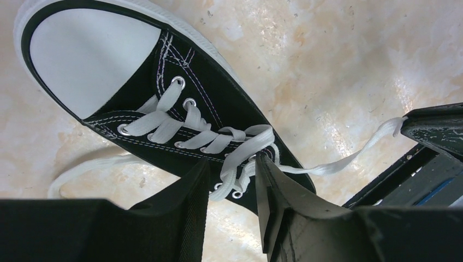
Q1. How far across, left or right, is the shoe at pixel (124,65) from the jaws? Roughly is fine.
A1. left: 6 cm

Q2. Compute the distance along the gripper's forward axis from the finger tips to the shoe at pixel (124,65). Roughly is fine.
A2. 3 cm

